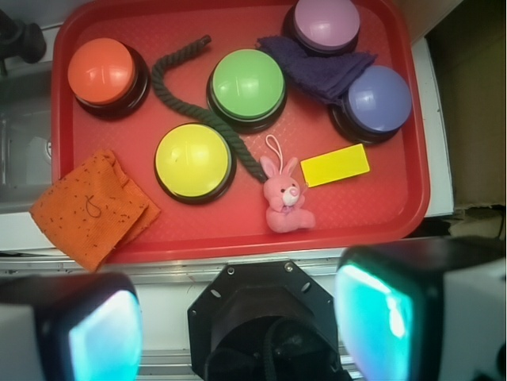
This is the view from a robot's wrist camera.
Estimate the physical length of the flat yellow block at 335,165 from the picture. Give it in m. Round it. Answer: 0.07 m.
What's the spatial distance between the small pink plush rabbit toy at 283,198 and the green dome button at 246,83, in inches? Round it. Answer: 5 in.
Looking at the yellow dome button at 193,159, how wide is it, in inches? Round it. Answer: 3 in.
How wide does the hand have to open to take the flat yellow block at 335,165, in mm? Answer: 32 mm.
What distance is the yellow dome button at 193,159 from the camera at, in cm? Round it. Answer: 26 cm.
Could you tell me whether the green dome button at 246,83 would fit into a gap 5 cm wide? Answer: No.
